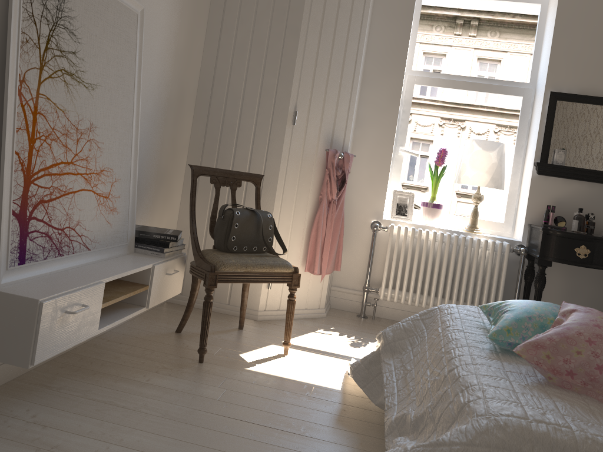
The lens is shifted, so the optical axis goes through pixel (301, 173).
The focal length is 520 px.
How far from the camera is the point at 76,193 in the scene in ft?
6.56

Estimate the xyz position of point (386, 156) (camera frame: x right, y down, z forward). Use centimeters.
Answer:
(61, -12, 373)

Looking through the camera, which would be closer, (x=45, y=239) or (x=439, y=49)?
(x=45, y=239)

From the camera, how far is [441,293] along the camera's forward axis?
137 inches

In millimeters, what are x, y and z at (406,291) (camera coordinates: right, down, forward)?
(709, 796, 3522)

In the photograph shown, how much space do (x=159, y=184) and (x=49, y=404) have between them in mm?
1378

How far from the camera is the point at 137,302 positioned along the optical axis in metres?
2.28

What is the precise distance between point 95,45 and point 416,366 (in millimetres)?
1728

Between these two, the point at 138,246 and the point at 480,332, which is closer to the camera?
the point at 480,332

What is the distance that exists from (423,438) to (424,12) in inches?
132

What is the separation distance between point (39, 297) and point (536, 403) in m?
1.39

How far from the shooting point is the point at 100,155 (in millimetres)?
2154

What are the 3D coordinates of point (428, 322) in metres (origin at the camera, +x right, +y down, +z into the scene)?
(0.51, 0.59, 2.06)

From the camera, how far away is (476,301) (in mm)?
3437

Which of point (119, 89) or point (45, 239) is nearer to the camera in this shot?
point (45, 239)

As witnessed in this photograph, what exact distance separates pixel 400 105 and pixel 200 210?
1.68 m

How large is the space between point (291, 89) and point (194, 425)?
6.50 feet

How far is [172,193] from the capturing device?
10.4 feet

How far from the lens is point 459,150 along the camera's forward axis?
153 inches

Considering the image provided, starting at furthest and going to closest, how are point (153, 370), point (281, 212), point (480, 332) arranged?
point (281, 212), point (153, 370), point (480, 332)

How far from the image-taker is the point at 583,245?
309cm

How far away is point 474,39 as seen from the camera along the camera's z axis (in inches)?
154

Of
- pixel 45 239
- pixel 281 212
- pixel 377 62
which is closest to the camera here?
pixel 45 239
